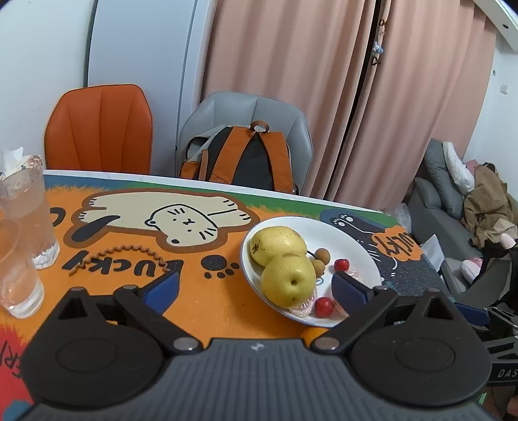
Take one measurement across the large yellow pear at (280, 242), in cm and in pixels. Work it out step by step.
Real size ~ 7.1 cm
Opposite edges: (249, 251), (301, 237)
Size in the image = sqrt((301 - 249)**2 + (251 - 237)**2) = 54 px
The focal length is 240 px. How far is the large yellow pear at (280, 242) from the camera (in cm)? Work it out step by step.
Distance = focal length * real size / size in the image = 240 * 7.1 / 54 = 31.6 cm
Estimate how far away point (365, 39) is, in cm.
111.8
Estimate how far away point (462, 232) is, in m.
1.378
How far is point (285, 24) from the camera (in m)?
1.114
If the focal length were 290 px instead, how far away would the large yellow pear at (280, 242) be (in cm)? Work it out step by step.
Distance = focal length * real size / size in the image = 290 * 7.1 / 54 = 38.1 cm
